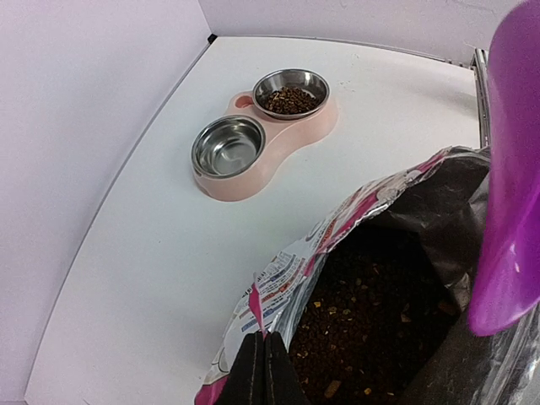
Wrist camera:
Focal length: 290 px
### Is it more than 20 centimeters from the camera to the point at x=244, y=266? Answer yes or no.
Yes.

### How far is the point at x=337, y=366 to the pink double-bowl feeder at x=254, y=173? A rough figure will do. Reply in plain English.
My estimate is 31 centimeters.

### Say the depth of the point at x=99, y=227. A rough figure will do. Reply in plain English.
It's roughly 54 centimeters from the lens.

### depth of the pink double-bowl feeder at x=254, y=173
A rough figure will do. Reply in plain English.
The pink double-bowl feeder at x=254, y=173 sits about 46 centimeters away.

### How far does the point at x=299, y=375 lie from the point of view of this shot? A rough figure will do. Reply in plain English.
The camera is 25 centimeters from the point at x=299, y=375.

### What's the camera depth reading for the point at x=225, y=127? A rough figure will do. Reply in plain English.
Close to 51 centimeters.

